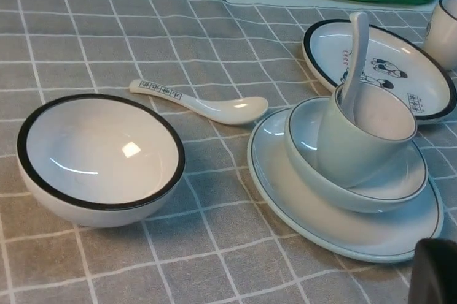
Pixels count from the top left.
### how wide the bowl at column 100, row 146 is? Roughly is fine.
110 mm

